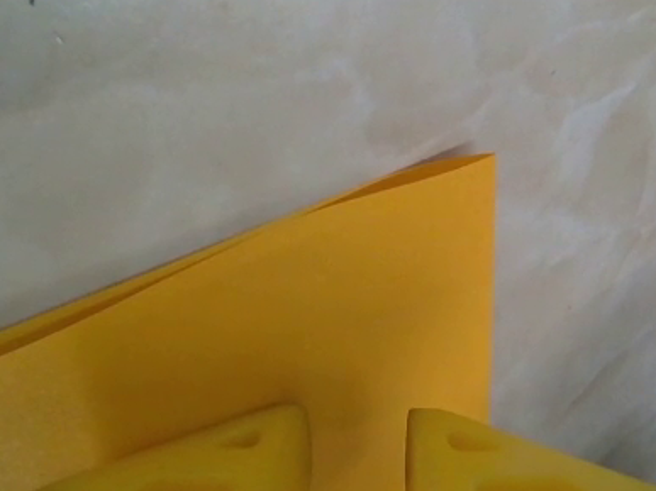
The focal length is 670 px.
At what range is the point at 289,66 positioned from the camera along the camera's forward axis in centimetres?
7.3

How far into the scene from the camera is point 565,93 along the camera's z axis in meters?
0.103

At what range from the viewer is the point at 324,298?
0.288 feet

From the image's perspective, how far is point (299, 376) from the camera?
0.296 ft

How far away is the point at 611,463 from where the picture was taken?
0.548 feet

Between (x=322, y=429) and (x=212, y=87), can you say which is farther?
(x=322, y=429)

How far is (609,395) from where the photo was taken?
15.2 centimetres

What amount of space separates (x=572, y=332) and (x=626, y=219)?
2.5 cm

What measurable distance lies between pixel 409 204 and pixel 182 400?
38 mm

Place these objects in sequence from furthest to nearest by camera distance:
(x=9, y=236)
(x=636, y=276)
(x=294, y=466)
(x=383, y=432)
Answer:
(x=636, y=276) → (x=383, y=432) → (x=294, y=466) → (x=9, y=236)

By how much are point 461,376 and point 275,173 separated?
5.4 cm

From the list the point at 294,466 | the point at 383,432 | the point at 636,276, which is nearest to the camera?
the point at 294,466

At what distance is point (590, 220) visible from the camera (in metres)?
0.121

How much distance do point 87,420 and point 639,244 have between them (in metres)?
0.111

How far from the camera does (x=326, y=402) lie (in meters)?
0.095

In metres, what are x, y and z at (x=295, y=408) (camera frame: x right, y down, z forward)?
(-0.004, 0.022, 0.091)

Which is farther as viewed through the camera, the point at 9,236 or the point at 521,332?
the point at 521,332

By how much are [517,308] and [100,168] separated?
78 millimetres

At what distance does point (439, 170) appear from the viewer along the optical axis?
91mm

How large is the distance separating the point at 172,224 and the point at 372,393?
0.044m

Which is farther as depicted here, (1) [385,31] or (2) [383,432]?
(2) [383,432]

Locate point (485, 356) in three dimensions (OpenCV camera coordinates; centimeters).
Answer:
(2.7, 1.9, 11.4)

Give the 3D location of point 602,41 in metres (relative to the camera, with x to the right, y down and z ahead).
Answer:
(0.044, -0.033, 0.104)
